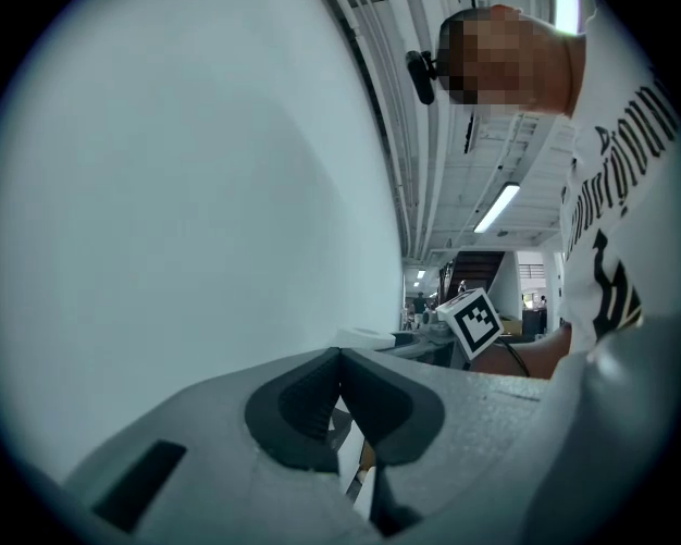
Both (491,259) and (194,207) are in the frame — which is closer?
(194,207)

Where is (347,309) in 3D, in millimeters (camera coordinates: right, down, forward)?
(20, 105, 459)

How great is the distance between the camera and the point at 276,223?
0.677 ft

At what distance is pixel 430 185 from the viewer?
186.4cm

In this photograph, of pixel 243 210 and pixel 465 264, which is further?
pixel 465 264

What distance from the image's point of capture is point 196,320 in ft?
0.372

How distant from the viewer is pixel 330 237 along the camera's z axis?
0.351m

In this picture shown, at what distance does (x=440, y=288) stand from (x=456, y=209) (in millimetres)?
3302

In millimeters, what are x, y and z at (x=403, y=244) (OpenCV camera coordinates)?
(1352, -610, 3391)

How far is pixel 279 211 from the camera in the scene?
0.208 m

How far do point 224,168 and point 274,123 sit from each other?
4.79 inches

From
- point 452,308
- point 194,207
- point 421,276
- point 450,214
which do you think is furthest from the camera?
point 421,276

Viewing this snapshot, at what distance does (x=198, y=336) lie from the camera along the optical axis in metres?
0.114

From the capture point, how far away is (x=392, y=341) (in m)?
0.194

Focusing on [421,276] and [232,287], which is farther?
[421,276]

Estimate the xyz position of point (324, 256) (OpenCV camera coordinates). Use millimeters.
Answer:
(-32, -33, 330)

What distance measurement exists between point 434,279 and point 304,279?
5.940 m

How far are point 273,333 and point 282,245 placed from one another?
0.120 meters

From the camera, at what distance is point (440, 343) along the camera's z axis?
17.5cm

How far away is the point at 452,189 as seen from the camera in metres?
1.856

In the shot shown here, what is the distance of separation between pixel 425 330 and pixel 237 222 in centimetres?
28.5

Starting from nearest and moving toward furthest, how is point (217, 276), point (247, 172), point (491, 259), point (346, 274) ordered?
1. point (217, 276)
2. point (247, 172)
3. point (346, 274)
4. point (491, 259)

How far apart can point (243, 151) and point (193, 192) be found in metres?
0.080
